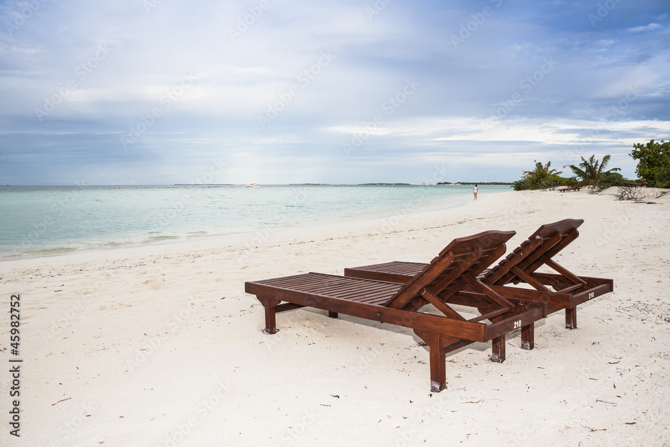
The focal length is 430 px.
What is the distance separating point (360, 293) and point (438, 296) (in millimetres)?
722

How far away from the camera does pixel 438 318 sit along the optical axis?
3.14 meters

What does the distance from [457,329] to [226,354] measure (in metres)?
2.16

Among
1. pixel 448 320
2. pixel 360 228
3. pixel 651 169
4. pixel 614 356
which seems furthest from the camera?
pixel 651 169

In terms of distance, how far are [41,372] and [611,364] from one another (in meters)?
4.76

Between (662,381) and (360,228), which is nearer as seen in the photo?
(662,381)

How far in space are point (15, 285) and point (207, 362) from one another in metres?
5.61

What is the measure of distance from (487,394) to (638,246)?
759 cm

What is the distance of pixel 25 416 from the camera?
3.01 m

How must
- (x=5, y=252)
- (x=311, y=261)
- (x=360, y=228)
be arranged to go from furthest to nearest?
(x=360, y=228)
(x=5, y=252)
(x=311, y=261)

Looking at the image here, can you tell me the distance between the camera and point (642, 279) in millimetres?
6152

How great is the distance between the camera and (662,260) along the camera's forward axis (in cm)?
723

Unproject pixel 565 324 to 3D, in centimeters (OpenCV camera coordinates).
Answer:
(241, 106, 454)

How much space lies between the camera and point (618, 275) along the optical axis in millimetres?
6516

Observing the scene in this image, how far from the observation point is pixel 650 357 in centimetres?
360

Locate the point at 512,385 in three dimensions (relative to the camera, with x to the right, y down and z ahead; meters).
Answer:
(1.34, 1.21, 3.26)

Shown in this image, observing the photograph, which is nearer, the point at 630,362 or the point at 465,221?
the point at 630,362

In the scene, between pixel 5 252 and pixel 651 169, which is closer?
pixel 5 252

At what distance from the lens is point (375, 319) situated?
3.50 meters

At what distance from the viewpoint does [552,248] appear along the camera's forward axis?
4.48 m

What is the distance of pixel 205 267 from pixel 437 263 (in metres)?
6.29

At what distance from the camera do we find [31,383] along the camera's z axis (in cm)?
350

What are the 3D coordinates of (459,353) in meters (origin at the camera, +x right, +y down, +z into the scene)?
(1.14, 1.19, 3.96)
